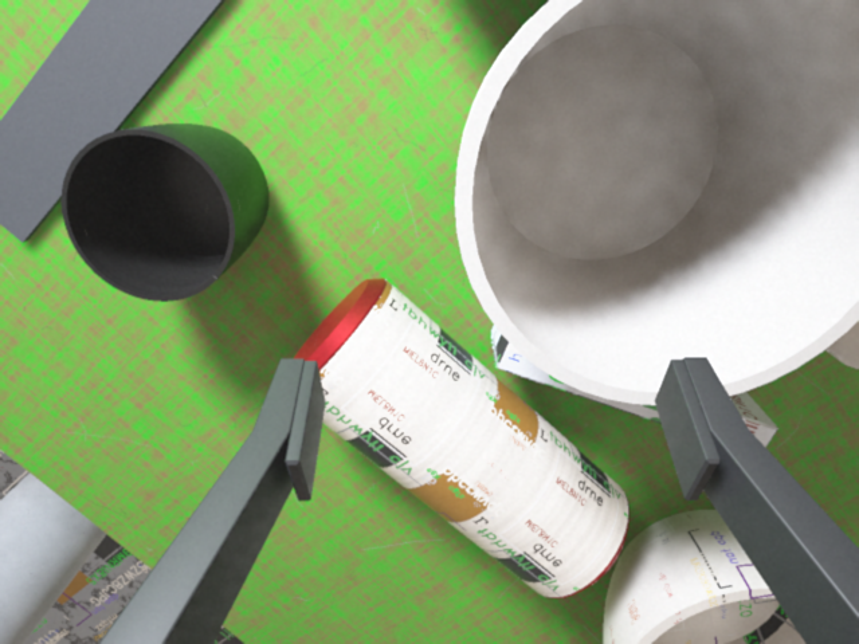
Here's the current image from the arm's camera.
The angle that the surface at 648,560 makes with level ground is 77°.
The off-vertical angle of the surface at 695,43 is 8°.
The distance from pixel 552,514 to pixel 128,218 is 18.2 centimetres.
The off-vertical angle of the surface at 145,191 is 90°.
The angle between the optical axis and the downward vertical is 22°.
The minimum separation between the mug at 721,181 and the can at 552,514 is 3.5 centimetres.
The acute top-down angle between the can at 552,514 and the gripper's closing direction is 44°.
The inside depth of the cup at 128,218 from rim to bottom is 4.1 centimetres.
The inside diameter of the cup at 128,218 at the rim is 4.9 centimetres.
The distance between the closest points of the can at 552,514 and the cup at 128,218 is 3.7 centimetres.
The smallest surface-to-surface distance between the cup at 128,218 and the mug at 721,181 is 6.9 centimetres.
